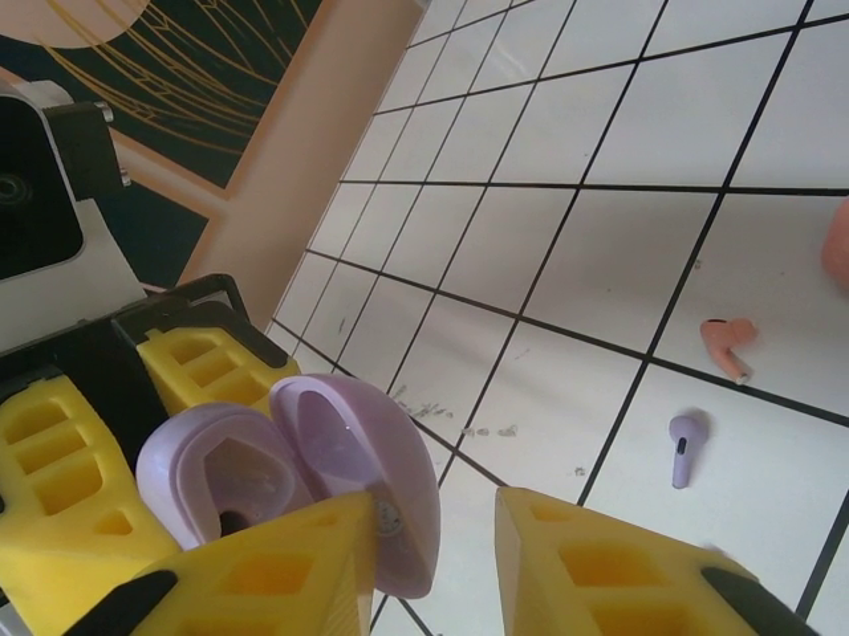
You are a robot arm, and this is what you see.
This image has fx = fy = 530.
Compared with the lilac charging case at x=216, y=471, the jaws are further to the right in the image.
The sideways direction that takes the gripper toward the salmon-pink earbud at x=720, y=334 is right.
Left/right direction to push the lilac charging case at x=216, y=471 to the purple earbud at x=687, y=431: right.
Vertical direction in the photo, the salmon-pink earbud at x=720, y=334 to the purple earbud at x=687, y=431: down.
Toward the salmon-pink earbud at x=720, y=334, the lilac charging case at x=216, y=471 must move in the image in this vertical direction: up.
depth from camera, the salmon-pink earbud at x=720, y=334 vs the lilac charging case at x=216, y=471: farther
